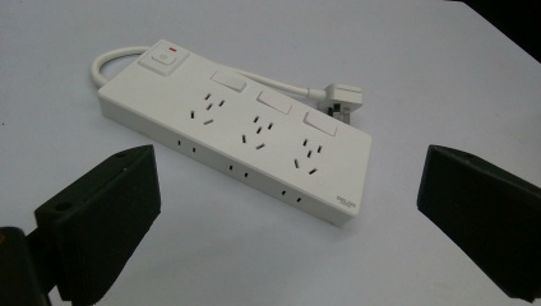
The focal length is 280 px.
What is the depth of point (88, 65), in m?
0.246
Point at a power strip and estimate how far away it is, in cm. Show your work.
Location: (179, 97)
Edges: (123, 70), (363, 186)
Size in the image = √((363 − 123)² + (186 − 70)²) = 267 px
Actual size ≈ 21.1 cm
Distance from the camera = focal length × actual size ÷ size in the image = 280 × 21.1 ÷ 267 = 22.1 cm
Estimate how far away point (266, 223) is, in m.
0.203
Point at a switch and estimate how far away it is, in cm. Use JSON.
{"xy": [222, 78], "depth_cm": 24.1}
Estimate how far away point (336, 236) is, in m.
0.210
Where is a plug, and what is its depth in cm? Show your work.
Location: (342, 101)
Edges: (326, 92), (357, 107)
Size in the image = √((357 − 326)² + (107 − 92)²) = 34 px
Actual size ≈ 3.4 cm
Distance from the camera = focal length × actual size ÷ size in the image = 280 × 3.4 ÷ 34 = 28.0 cm
